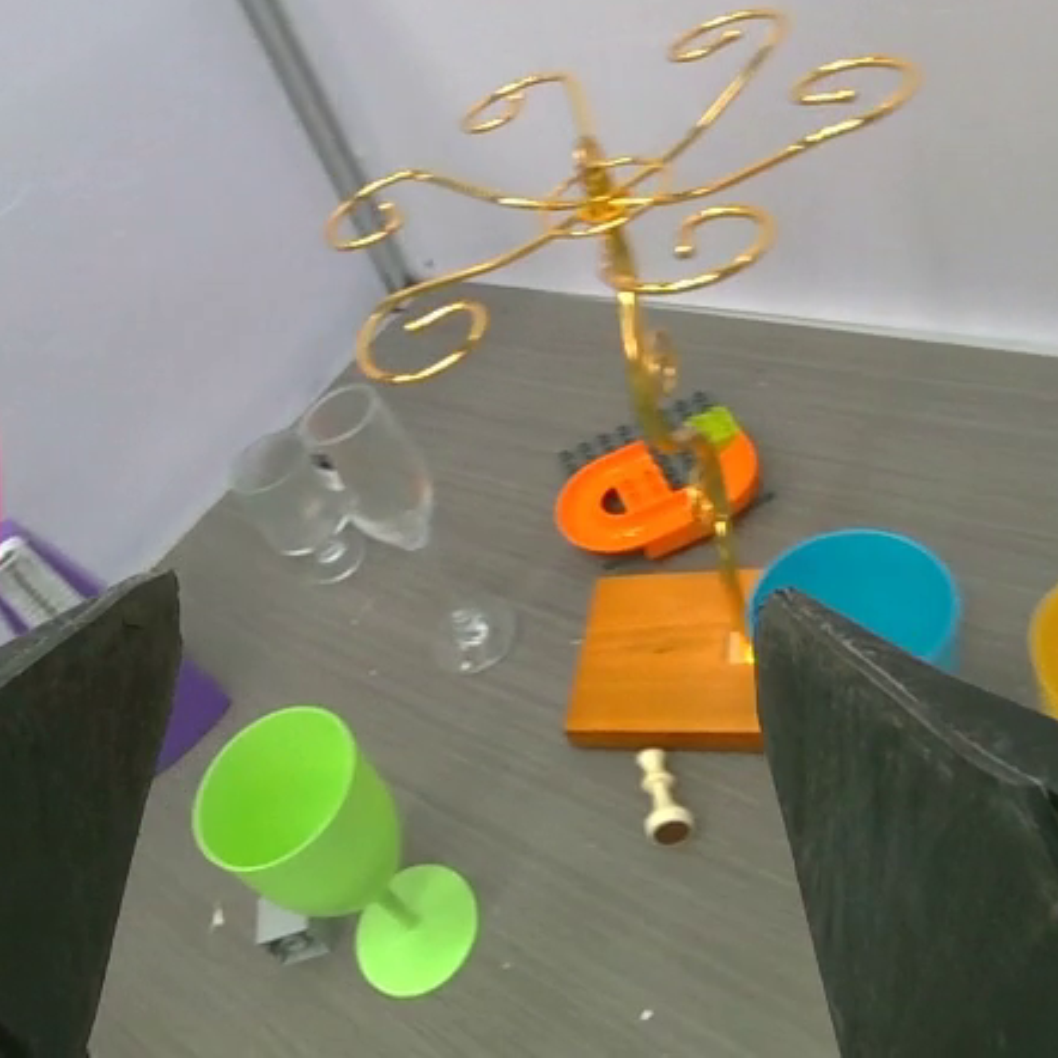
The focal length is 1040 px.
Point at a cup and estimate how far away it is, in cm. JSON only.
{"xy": [870, 573], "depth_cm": 46.6}
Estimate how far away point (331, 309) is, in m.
1.107
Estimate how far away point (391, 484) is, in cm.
60.3
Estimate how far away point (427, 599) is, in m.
0.766
